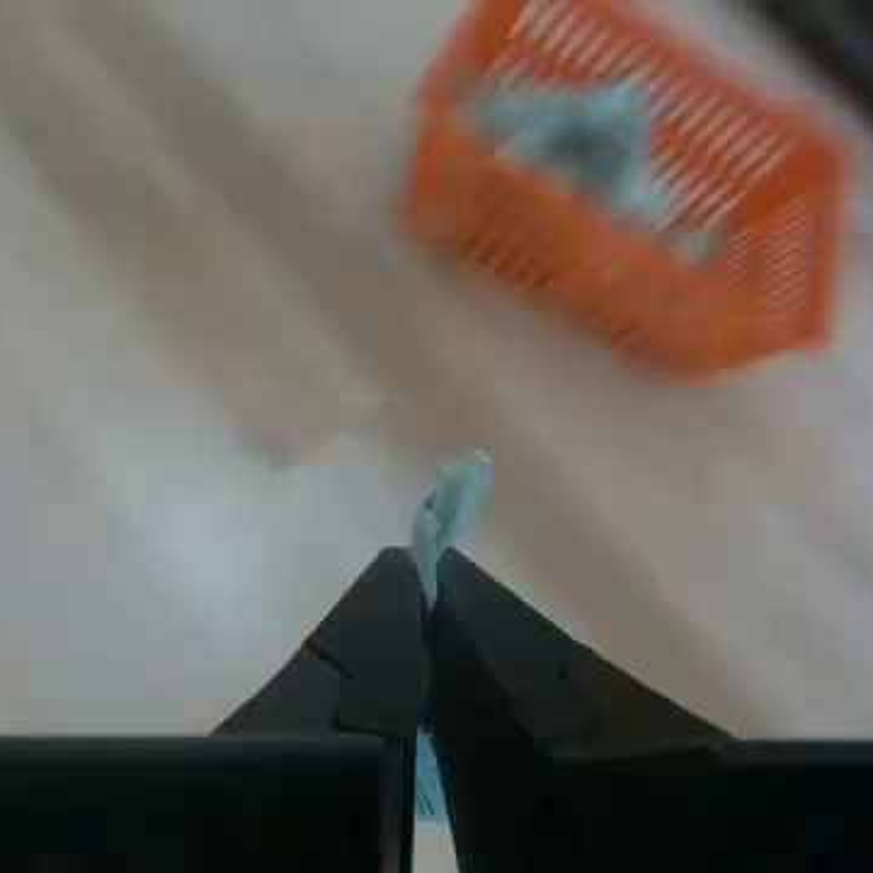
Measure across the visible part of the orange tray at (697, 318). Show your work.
True size: about 11.3 cm
Edges: (565, 314), (710, 64)
Size in the image = sqrt((710 - 565)^2 + (314 - 64)^2) = 289 px
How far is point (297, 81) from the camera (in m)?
0.304
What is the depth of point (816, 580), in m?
0.280
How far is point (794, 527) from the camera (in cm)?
28.7
